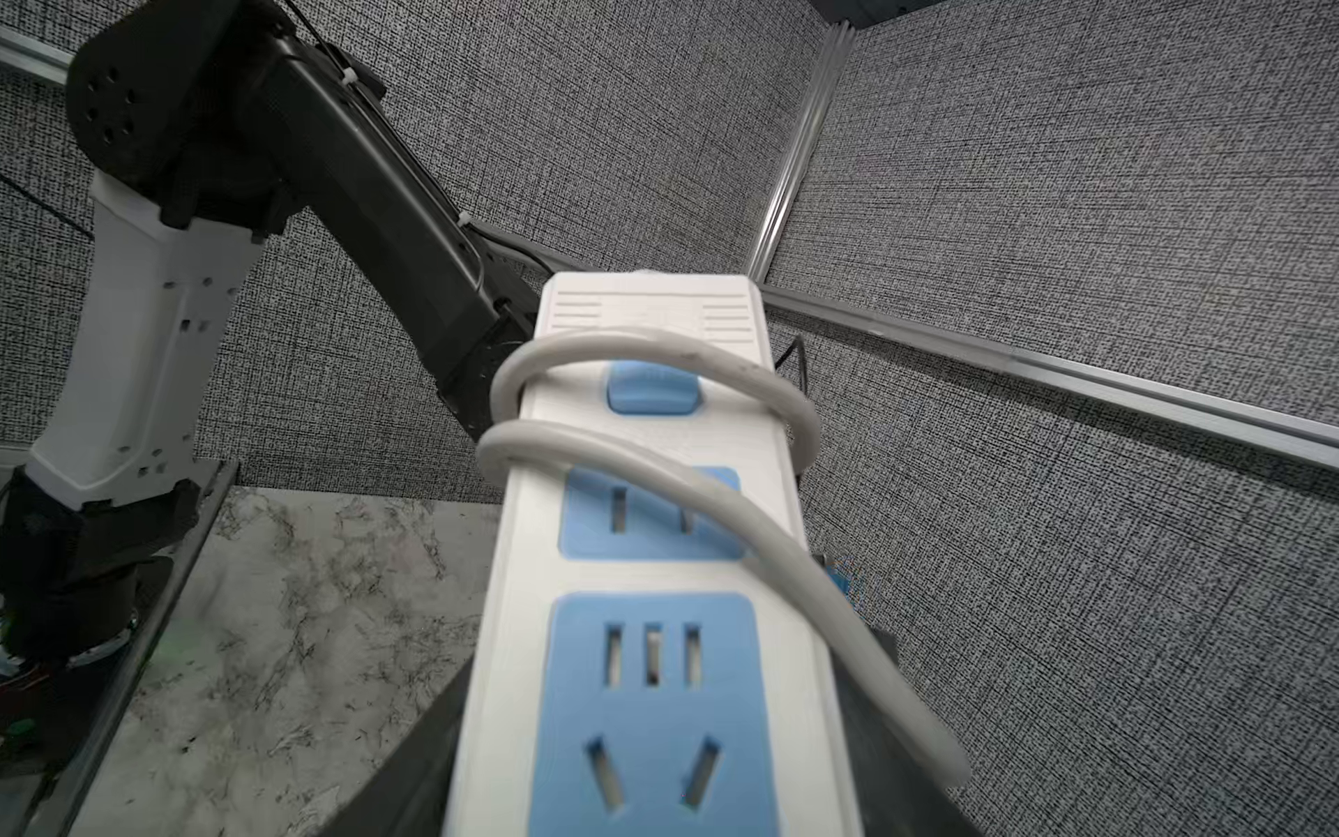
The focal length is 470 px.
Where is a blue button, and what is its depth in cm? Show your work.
Pixel: (653, 388)
Edge pixels: (605, 387), (701, 390)
Span in pixels = √((701 − 605)² + (390 − 387)²) = 96 px
True span ≈ 2.2 cm
Depth = focal length × true span ÷ span in pixels = 470 × 2.2 ÷ 96 = 10.8 cm
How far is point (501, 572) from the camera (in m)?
0.08
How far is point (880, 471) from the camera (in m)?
0.69
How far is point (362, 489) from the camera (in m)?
0.75
